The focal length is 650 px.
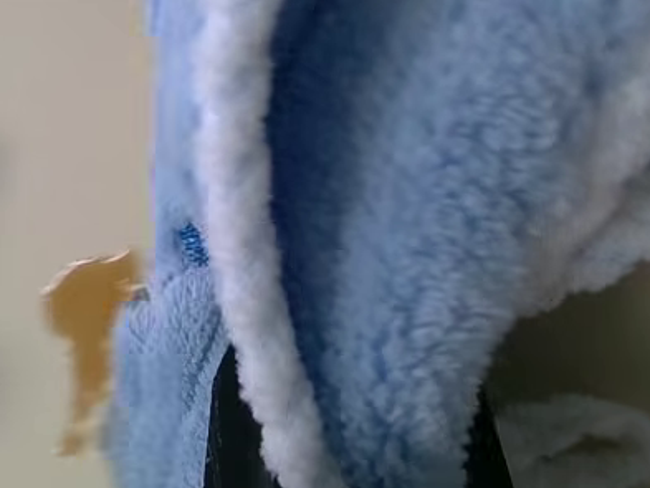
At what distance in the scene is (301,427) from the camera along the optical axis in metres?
0.083

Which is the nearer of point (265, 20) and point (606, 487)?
point (265, 20)

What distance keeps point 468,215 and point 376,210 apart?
0.46 inches

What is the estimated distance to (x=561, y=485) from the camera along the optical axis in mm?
114

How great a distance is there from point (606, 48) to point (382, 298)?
4.3 cm

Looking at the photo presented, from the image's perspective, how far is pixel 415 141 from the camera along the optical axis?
8.5 cm

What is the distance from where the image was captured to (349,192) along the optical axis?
8.8 centimetres

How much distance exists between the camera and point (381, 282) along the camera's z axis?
0.281ft

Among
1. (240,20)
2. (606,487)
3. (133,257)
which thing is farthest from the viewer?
(133,257)

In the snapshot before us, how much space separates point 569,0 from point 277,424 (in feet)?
0.211

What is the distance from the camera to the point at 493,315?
0.086 metres

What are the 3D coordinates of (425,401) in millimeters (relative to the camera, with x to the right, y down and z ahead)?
(13, 20, 84)

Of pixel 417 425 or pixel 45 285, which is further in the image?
pixel 45 285

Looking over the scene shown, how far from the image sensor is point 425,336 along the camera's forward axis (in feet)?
0.278

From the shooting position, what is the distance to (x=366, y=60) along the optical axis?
0.288ft

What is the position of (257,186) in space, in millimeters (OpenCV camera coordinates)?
(-9, -8, 85)

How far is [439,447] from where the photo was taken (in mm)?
84

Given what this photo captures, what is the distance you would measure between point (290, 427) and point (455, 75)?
50 millimetres

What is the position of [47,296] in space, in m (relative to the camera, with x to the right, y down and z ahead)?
(-0.087, 0.017, 0.199)

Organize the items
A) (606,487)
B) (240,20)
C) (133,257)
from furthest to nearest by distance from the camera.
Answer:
(133,257) → (606,487) → (240,20)

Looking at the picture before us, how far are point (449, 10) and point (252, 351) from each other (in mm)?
51

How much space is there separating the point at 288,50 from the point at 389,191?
2.5cm

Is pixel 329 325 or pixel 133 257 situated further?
pixel 133 257
